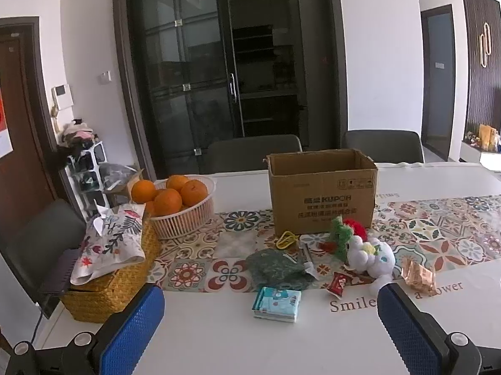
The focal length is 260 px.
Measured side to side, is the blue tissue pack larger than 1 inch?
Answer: Yes
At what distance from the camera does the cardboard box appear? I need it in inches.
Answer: About 20.5 inches
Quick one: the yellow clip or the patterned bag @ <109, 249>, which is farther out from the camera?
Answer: The yellow clip
